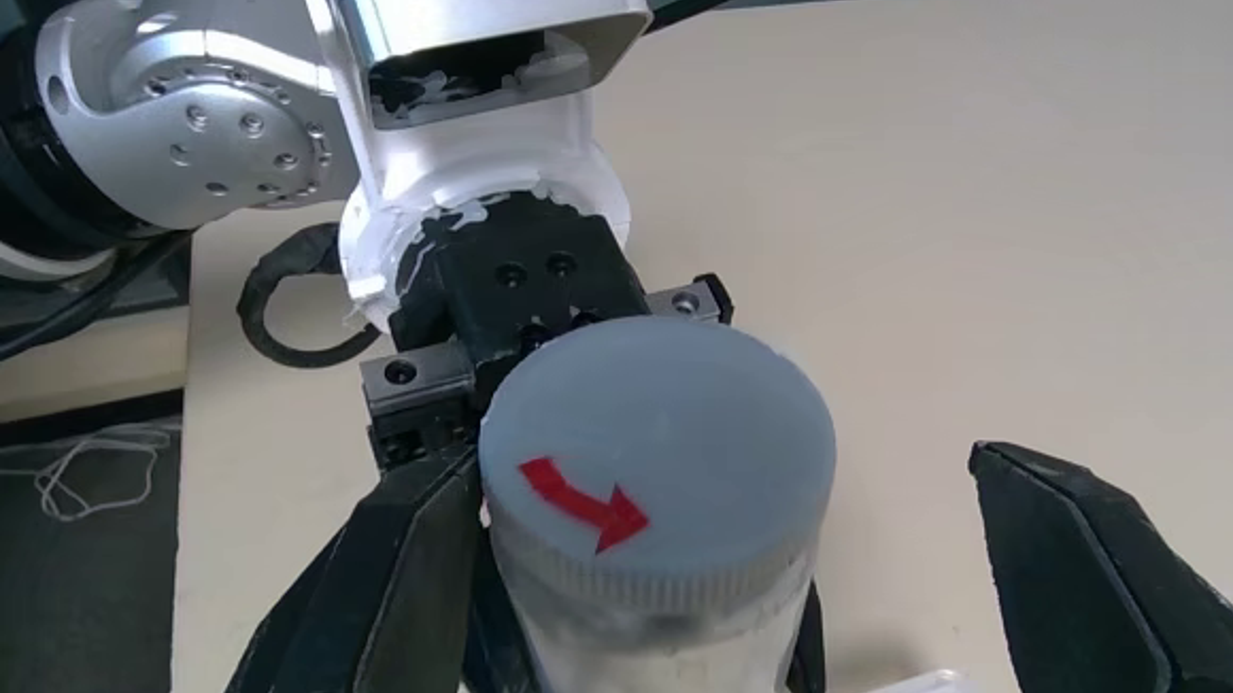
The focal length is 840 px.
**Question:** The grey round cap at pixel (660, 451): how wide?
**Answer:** 48 mm.

